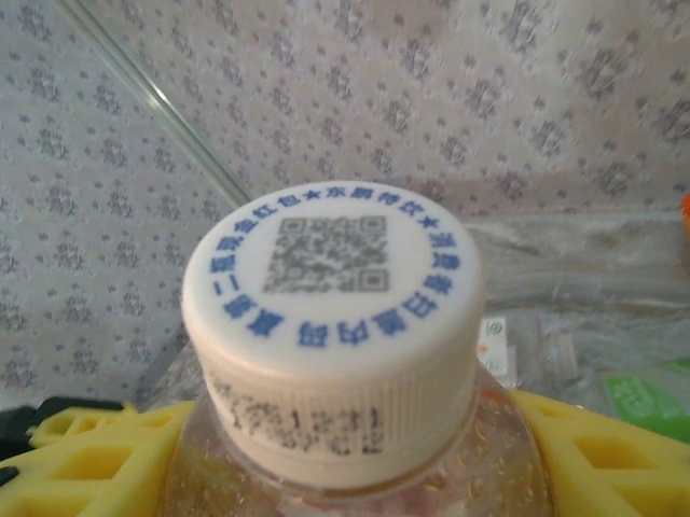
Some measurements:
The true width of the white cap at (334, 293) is 0.04 m.
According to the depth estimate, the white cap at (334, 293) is 0.06 m from the camera.
